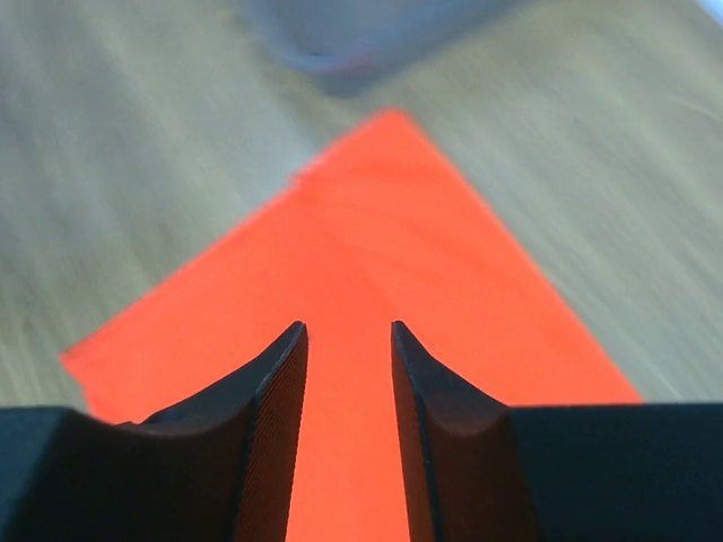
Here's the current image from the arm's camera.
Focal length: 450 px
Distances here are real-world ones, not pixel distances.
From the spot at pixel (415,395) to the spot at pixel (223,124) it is 0.339 metres.
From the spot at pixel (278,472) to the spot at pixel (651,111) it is 0.362 metres.
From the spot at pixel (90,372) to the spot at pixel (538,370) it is 0.331 metres.
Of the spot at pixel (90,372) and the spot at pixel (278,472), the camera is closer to the spot at pixel (278,472).
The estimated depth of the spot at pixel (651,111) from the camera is 0.324 metres.
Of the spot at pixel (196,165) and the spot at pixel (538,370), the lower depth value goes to the spot at pixel (538,370).
